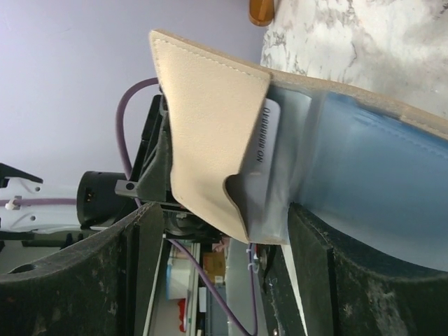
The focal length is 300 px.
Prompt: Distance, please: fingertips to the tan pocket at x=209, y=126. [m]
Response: The tan pocket at x=209, y=126 is located 0.044 m from the end effector's fingertips.

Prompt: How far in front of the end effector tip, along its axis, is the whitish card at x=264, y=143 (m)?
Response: Counting only the direction the gripper points, the whitish card at x=264, y=143 is ahead of the jaw tips by 0.008 m.

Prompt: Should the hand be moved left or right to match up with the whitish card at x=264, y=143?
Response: To center on the whitish card at x=264, y=143, the arm must translate right.

